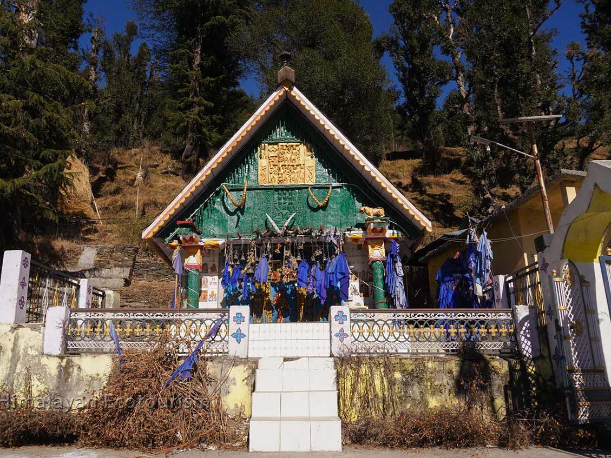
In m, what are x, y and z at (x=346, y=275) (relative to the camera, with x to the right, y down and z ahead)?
(1.05, 1.21, 11.59)

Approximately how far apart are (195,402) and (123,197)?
32766 mm

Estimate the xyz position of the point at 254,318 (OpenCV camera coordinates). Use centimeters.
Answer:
(-148, 256, 1269)

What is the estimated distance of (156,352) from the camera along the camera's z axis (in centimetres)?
844

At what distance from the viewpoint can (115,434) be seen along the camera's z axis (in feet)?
25.6

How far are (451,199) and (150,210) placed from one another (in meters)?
24.9

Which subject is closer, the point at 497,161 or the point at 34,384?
the point at 34,384

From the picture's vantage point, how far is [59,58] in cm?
3445

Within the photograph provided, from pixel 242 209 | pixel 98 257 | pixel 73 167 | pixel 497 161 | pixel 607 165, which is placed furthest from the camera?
pixel 497 161

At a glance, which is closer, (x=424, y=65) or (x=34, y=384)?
(x=34, y=384)

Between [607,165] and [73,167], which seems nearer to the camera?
[607,165]

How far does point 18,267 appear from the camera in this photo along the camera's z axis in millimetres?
9234

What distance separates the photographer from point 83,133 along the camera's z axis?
39.2 meters

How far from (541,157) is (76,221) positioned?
99.3 ft

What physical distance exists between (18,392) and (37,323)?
1403mm

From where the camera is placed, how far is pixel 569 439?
7.92 m

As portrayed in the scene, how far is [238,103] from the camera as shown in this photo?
4053 cm

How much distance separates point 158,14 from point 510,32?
1180 inches

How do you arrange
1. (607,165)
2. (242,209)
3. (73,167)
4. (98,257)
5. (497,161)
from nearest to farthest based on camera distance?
(607,165) < (242,209) < (98,257) < (73,167) < (497,161)

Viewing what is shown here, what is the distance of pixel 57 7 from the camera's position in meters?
41.6

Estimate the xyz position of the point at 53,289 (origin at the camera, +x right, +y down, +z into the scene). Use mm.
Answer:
(-6259, 1506, 10870)

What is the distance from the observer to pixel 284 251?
12379 mm

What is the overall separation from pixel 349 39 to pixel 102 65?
2858cm
